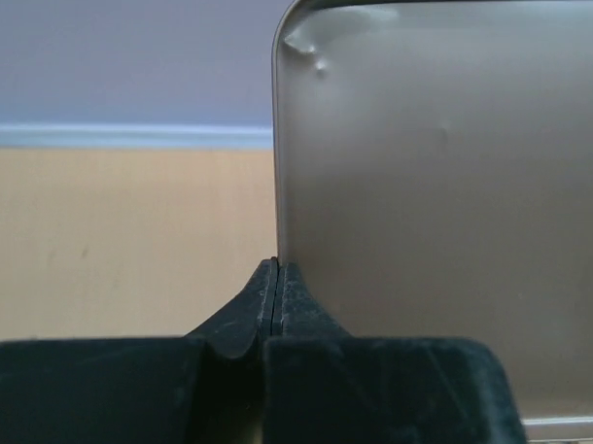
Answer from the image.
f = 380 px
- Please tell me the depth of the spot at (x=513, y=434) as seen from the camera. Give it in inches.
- About 1.1 in.
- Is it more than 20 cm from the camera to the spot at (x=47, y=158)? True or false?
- true
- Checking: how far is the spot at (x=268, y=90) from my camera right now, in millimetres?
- The camera is 517 mm from the spot at (x=268, y=90).
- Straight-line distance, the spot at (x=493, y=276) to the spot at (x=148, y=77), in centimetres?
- 45.5 cm or so.
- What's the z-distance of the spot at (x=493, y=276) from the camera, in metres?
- 0.139 m or so.
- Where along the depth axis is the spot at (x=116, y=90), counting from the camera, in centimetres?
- Its depth is about 47.0 cm.
